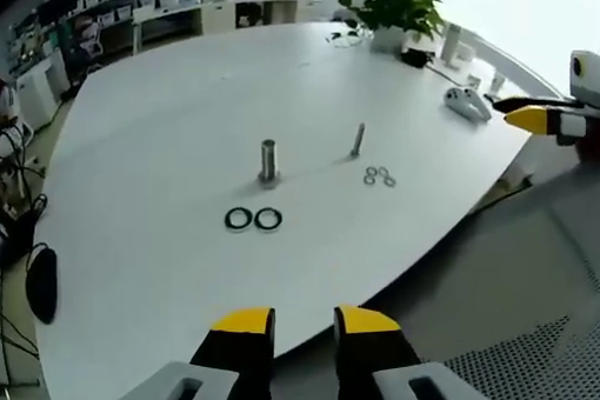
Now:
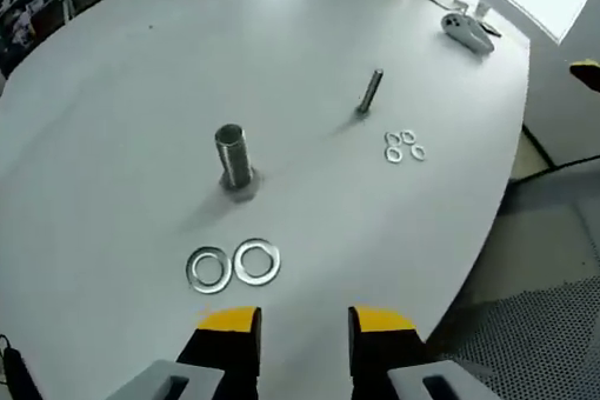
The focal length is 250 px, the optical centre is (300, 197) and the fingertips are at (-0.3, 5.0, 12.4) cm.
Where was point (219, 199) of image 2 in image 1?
[254, 185]
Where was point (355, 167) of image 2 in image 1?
[342, 183]
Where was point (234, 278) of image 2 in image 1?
[254, 226]
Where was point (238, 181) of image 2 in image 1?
[269, 175]
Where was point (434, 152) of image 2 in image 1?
[402, 181]
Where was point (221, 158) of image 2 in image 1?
[263, 156]
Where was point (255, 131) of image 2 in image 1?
[284, 150]
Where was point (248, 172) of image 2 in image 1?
[274, 171]
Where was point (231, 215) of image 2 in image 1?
[259, 195]
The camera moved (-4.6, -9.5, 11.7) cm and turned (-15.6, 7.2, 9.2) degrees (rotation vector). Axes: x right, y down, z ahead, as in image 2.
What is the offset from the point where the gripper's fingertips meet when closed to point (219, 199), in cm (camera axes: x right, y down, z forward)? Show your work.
In image 1: (254, 185)
Lens distortion: small
Corrected for the turn = (254, 185) rotated by (15.6, -7.2, -9.2) degrees = (210, 124)
Parallax in y = 124 - 199 = -75 px
Pixels from centre = 124 - 197 = -73 px
Depth = (focal length * move down - pixels from centre * move ahead) / parallax = (250 * (-9.5) - (-73) * 11.7) / (-75) = (-2375 - (-854.1)) / (-75) = -1520.9 / (-75) = 20.3 cm
Right of the camera: about -6.9 cm
Down from the camera: about 0.1 cm
Offset = (right, down, depth) - fingertips = (-6.9, 0.1, 20.3) - (-0.3, 5.0, 12.4) = (-6.6, -4.9, 7.9) cm
Is that point where the fingertips would close? no
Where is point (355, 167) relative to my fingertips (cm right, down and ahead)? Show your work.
In image 1: (342, 183)
Lens distortion: small
Corrected for the turn = (342, 183) rotated by (15.6, -7.2, -9.2) degrees = (303, 108)
Parallax in y = 108 - 167 = -59 px
Pixels from centre = 108 - 197 = -89 px
Depth = (focal length * move down - pixels from centre * move ahead) / parallax = (250 * (-9.5) - (-89) * 11.7) / (-59) = (-2375 - (-1041.3)) / (-59) = -1333.7 / (-59) = 22.6 cm
Right of the camera = (x - centre x) * depth / focal length = (355 - 300) * 22.6 / 250 = 5.0 cm
Down from the camera = (y - centre y) * depth / focal length = (167 - 197) * 22.6 / 250 = -2.7 cm
Offset = (right, down, depth) - fingertips = (5.0, -2.7, 22.6) - (-0.3, 5.0, 12.4) = (5.3, -7.7, 10.2) cm
Is that point where the fingertips would close? no
